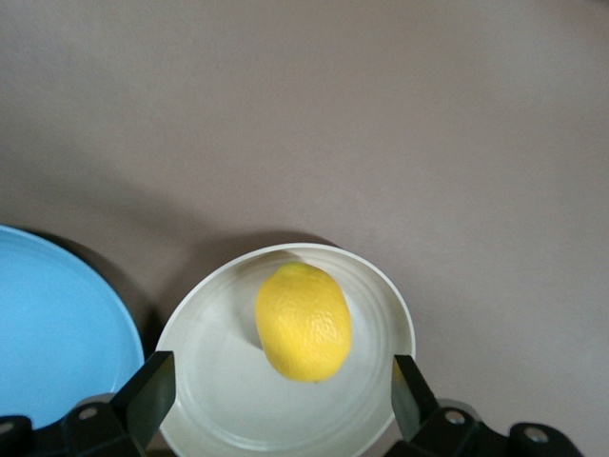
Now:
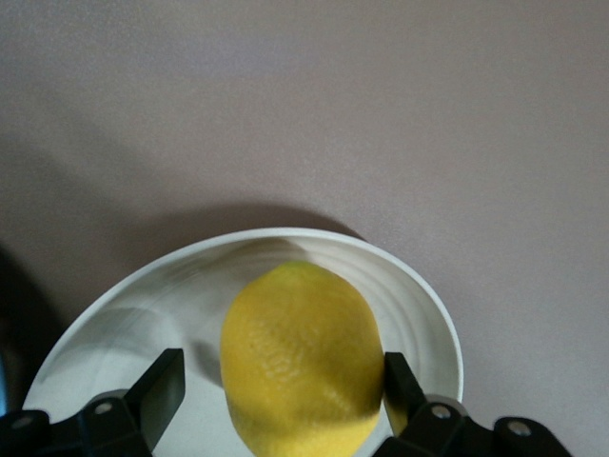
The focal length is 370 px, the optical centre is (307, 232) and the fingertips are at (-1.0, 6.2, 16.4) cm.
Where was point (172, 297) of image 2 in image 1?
[223, 293]
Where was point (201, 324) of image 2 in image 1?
[241, 308]
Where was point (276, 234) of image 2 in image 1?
[279, 248]
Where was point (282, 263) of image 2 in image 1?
[284, 265]
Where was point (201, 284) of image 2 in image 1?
[239, 283]
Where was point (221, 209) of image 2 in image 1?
[244, 237]
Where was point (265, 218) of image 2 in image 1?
[271, 239]
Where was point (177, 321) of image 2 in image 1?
[227, 307]
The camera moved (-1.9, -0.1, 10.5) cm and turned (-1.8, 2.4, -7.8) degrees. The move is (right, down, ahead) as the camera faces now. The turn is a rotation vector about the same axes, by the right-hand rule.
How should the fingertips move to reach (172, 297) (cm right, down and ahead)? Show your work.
Same point in image 1: (223, 293)
Lens distortion: small
With the camera's turn undone = (223, 293) rotated by (1.8, -2.4, 7.8) degrees = (200, 269)
Parallax in x = 200 − 172 = 28 px
Pixels from centre = 200 − 307 = -107 px
Depth = (focal length × move right − pixels from centre × move ahead) ÷ parallax = (370 × (-1.9) − (-107) × 10.5) ÷ 28 = (-703 − (-1123.5)) ÷ 28 = 420.5 ÷ 28 = 15.0 cm
Right of the camera = (x − centre x) × depth ÷ focal length = (172 − 307) × 15.0 ÷ 370 = -5.5 cm
Down from the camera = (y − centre y) × depth ÷ focal length = (297 − 232) × 15.0 ÷ 370 = 2.6 cm
From the fingertips = (right, down, depth) − fingertips = (-5.5, 2.6, 15.0) − (-1.0, 6.2, 16.4) = (-4.5, -3.6, -1.4) cm
Would the fingertips close on that exact spot? no
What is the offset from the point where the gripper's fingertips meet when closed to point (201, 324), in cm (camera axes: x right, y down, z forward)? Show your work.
Same point in image 1: (241, 308)
Lens distortion: small
With the camera's turn undone = (241, 308) rotated by (1.8, -2.4, 7.8) degrees = (216, 286)
Parallax in y = 286 − 324 = -38 px
Pixels from centre = 286 − 232 = 54 px
Depth = (focal length × move down − pixels from centre × move ahead) ÷ parallax = (370 × (-0.1) − 54 × 10.5) ÷ (-38) = (-37 − 567) ÷ (-38) = -604 ÷ (-38) = 15.9 cm
Right of the camera = (x − centre x) × depth ÷ focal length = (201 − 307) × 15.9 ÷ 370 = -4.6 cm
Down from the camera = (y − centre y) × depth ÷ focal length = (324 − 232) × 15.9 ÷ 370 = 4.0 cm
From the fingertips = (right, down, depth) − fingertips = (-4.6, 4.0, 15.9) − (-1.0, 6.2, 16.4) = (-3.6, -2.2, -0.5) cm
Would the fingertips close on that exact spot? no
